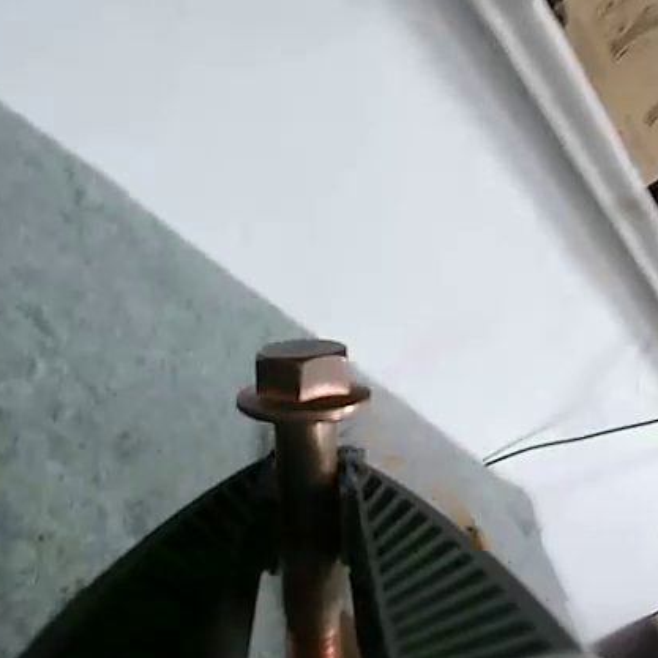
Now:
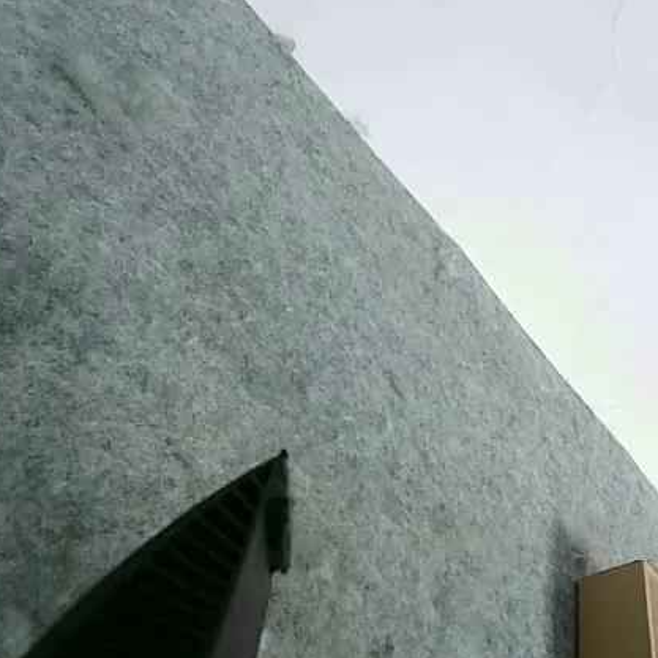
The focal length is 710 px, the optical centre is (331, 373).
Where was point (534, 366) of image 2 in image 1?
[209, 279]
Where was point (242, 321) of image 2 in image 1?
out of view
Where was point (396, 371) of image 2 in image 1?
[42, 309]
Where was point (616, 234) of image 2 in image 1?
[249, 132]
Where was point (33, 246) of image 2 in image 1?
out of view
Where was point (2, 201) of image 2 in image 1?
out of view
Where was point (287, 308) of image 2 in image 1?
out of view
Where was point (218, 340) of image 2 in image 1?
out of view
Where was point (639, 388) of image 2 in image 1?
[315, 279]
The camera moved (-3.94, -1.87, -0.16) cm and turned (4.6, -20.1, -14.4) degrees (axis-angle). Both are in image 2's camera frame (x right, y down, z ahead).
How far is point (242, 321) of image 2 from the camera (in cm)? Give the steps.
Same point in image 1: out of view, so can't triangulate
Depth ≈ 29.3 cm
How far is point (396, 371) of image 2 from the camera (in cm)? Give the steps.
Same point in image 1: (42, 309)
Lens distortion: small
Corrected for the turn = (42, 309) rotated by (-4.6, 20.1, 14.4) degrees = (320, 334)
Parallax in x = 320 - 396 = -76 px
Pixels from centre = 320 - 331 = -11 px
Depth = (focal length × move right - pixels from centre × move ahead) / parallax = (710 × (-3.94) - (-11) × (-0.16)) / (-76) = (-2797.4 - 1.76) / (-76) = -2799.16 / (-76) = 36.8 cm
